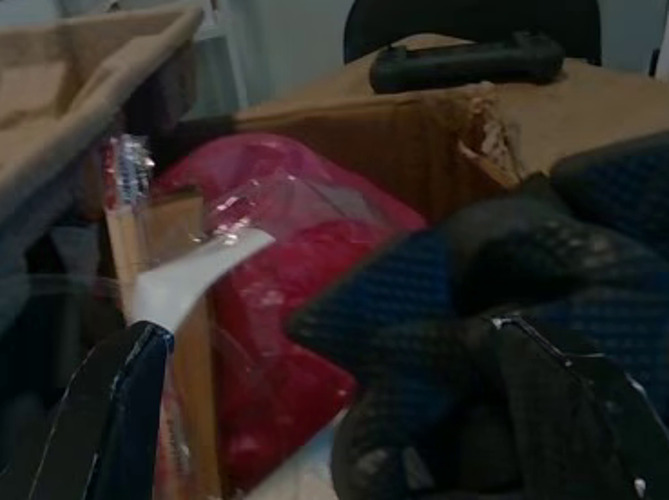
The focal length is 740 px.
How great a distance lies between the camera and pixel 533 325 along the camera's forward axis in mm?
106

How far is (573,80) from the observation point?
790mm

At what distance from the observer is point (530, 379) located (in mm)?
101

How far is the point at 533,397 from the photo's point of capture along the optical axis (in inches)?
3.94

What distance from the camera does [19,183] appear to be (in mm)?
225

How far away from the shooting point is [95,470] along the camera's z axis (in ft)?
0.243

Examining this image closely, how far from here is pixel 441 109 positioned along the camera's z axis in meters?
0.388

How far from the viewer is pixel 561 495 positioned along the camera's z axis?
0.089 m

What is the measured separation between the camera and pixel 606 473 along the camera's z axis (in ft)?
0.261
